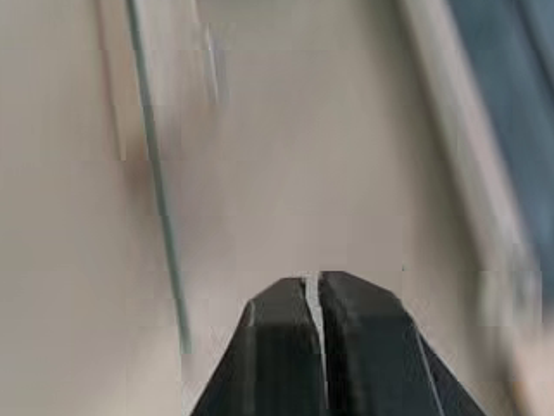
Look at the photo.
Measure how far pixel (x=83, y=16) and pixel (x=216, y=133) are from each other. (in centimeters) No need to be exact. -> 5
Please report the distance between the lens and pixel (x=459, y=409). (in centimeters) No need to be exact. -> 7
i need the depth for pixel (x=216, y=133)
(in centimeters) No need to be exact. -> 22
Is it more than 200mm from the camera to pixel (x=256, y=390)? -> no
